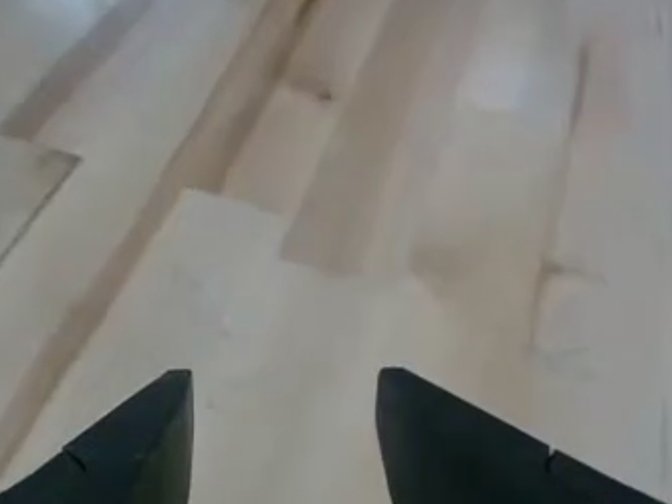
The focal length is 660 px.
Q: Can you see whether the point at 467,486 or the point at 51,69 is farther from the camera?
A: the point at 51,69
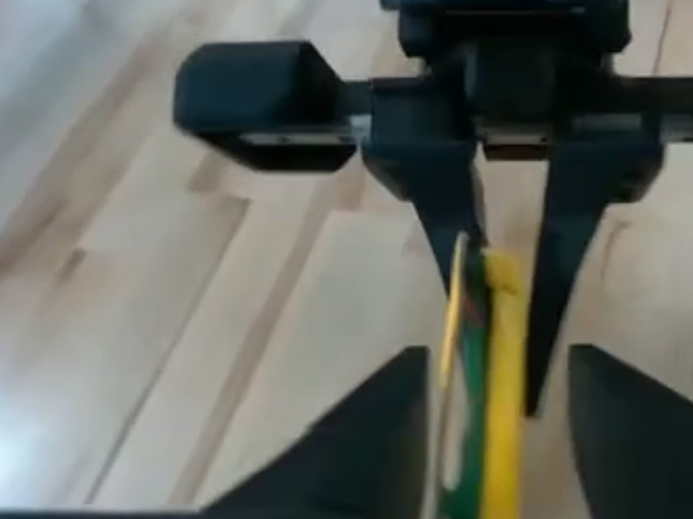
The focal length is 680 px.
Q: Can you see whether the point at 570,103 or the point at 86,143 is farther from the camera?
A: the point at 86,143
